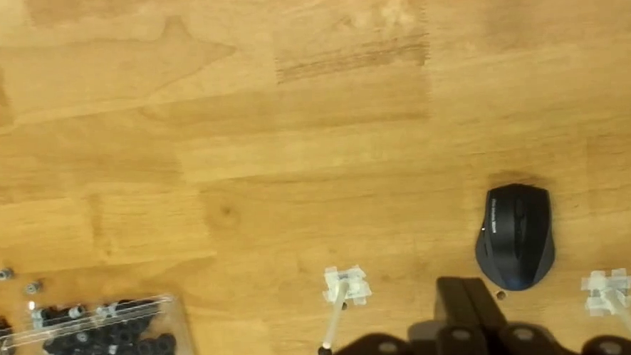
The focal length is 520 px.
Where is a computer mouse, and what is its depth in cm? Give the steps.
Location: (515, 236)
Endpoints: (515, 184), (515, 291)
Span in pixels = 291 - 184 = 107 px
Physical span ~ 10.5 cm
Depth = focal length * physical span / span in pixels = 520 * 10.5 / 107 = 51.0 cm
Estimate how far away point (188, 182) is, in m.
0.517
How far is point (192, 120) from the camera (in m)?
0.495
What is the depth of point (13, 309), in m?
0.600
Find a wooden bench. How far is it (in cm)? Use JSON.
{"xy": [345, 173], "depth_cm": 49.6}
